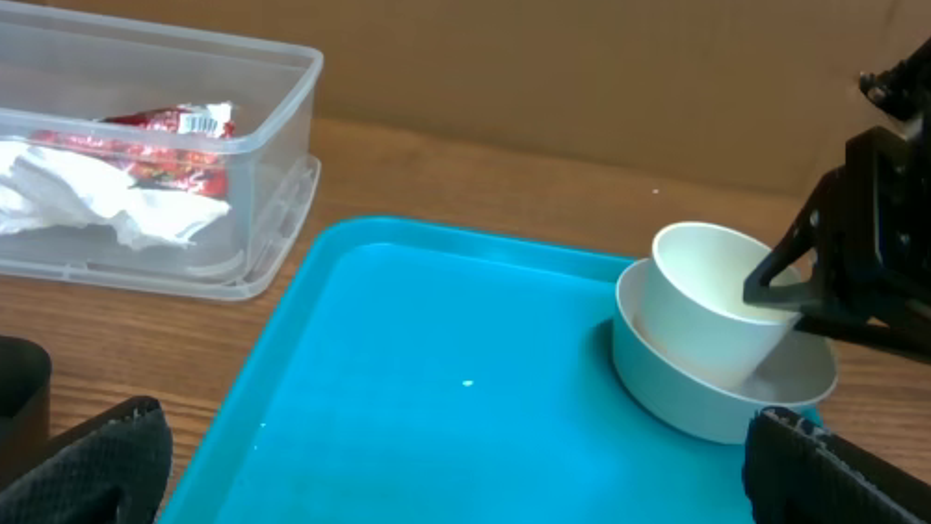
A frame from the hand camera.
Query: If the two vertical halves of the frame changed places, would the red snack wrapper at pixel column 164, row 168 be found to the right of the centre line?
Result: yes
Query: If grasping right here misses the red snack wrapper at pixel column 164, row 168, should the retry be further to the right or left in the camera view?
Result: left
